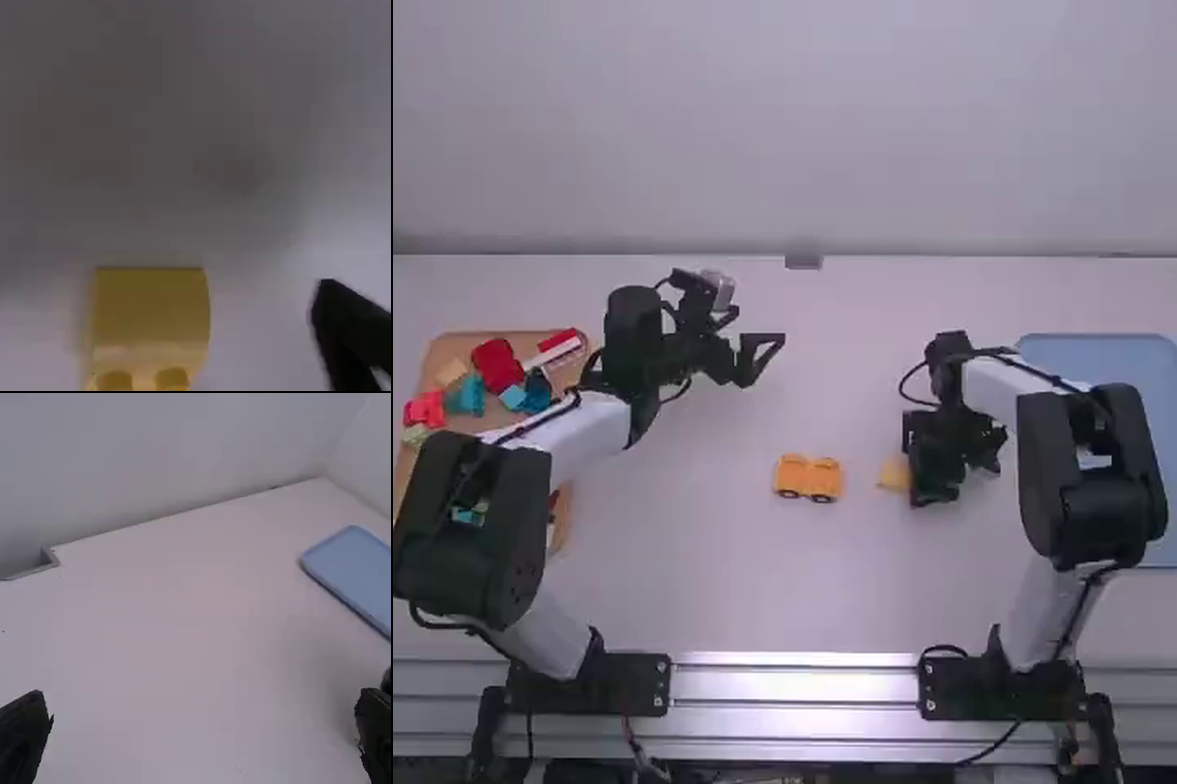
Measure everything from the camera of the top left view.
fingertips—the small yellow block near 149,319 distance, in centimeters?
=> 0.8 cm
